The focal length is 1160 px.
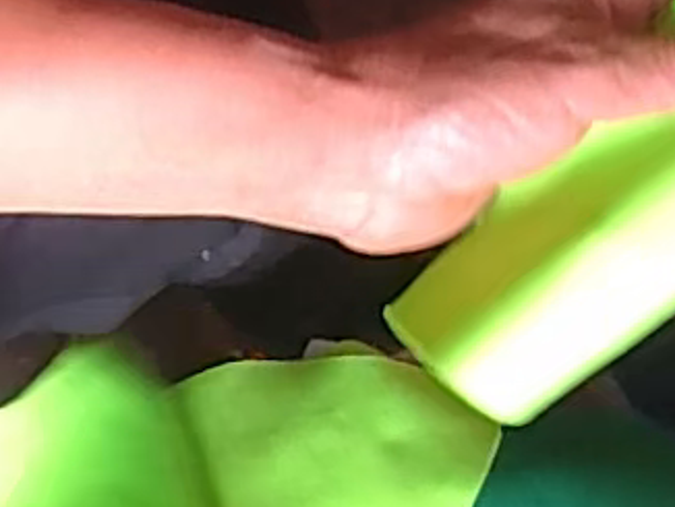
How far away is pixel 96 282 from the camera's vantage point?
0.38 metres

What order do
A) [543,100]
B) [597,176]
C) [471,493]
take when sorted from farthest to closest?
1. [471,493]
2. [597,176]
3. [543,100]

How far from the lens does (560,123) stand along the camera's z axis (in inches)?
11.24

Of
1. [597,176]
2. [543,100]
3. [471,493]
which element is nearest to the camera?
[543,100]

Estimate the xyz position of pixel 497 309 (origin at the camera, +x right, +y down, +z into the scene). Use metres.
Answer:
(0.043, 0.015, 0.313)

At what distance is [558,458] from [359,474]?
7.5cm

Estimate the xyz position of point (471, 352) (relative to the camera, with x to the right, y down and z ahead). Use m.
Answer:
(0.036, 0.027, 0.313)

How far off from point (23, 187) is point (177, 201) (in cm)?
4.0

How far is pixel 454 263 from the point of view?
13.25 inches

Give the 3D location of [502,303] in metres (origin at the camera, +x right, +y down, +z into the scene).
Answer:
(0.044, 0.013, 0.313)

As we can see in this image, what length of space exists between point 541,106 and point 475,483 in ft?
0.63

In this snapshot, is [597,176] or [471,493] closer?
[597,176]

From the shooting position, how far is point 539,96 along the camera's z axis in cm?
28.2

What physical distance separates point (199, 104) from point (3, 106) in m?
0.05

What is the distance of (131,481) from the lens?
450 mm

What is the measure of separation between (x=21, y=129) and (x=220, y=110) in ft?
0.16

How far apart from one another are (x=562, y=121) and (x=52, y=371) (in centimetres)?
24.2

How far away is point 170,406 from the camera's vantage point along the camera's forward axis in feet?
1.55

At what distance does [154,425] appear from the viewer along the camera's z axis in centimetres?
46.7

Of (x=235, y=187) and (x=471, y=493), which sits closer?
(x=235, y=187)

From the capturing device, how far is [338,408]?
45.1 cm

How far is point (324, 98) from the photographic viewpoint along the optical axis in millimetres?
284

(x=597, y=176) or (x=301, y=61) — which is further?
(x=597, y=176)
